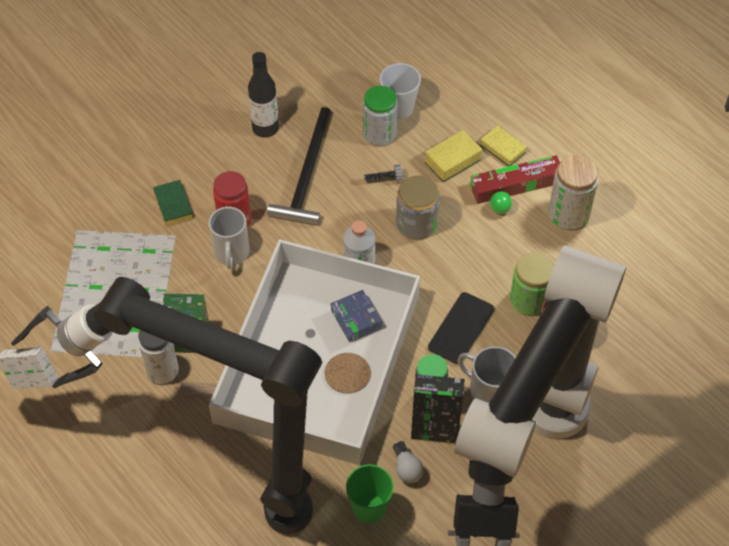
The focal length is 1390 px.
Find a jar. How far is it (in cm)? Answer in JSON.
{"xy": [417, 207], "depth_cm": 283.5}
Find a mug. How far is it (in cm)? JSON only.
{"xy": [487, 371], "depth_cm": 273.8}
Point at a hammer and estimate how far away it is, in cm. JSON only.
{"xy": [304, 178], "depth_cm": 298.5}
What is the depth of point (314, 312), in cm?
282.7
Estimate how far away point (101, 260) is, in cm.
289.9
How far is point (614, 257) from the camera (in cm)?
290.5
